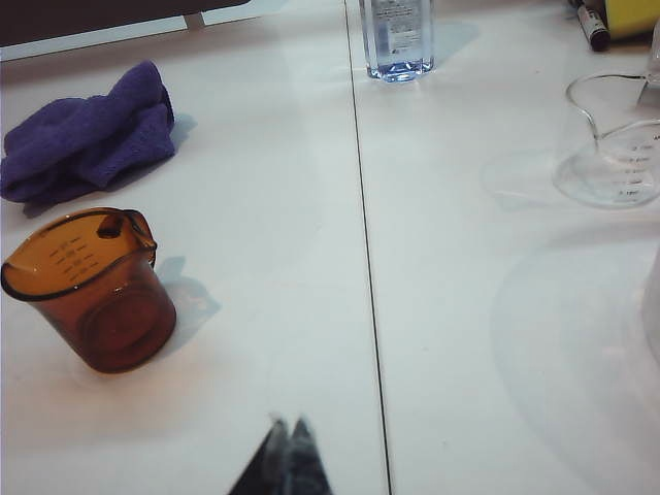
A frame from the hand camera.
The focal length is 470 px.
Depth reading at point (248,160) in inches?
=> 14.3 inches
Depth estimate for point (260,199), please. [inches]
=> 12.7 inches
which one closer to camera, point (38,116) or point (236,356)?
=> point (236,356)
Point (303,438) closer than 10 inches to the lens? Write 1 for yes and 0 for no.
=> 1
